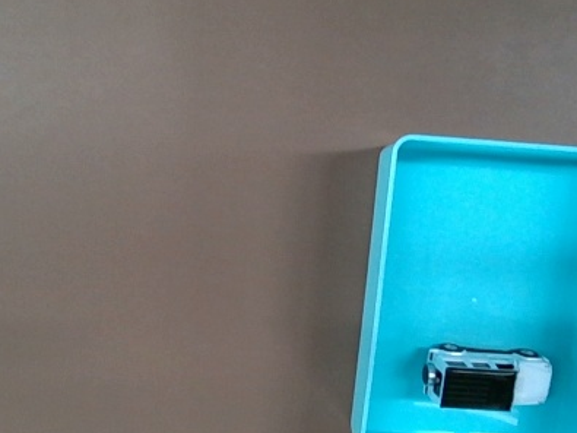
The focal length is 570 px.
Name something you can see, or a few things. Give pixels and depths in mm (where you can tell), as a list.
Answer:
- white jeep toy (488,379): 516 mm
- turquoise bin (371,324)

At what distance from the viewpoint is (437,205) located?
54.2 cm

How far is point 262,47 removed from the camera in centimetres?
51.4

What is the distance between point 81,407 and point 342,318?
0.280m

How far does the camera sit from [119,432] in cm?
56.1

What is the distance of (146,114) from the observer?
517mm

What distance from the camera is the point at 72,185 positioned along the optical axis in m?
0.524

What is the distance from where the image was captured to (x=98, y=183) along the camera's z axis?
1.719 feet

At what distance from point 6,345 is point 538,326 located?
1.741 ft

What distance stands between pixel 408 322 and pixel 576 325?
6.50 inches

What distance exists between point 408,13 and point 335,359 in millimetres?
331

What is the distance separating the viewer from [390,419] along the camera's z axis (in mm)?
562

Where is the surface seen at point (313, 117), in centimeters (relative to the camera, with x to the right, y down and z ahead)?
(2.2, -8.9, 52.4)

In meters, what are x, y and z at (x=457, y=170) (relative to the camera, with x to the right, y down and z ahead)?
(0.159, -0.043, 0.538)

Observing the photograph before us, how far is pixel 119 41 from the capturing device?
509 millimetres
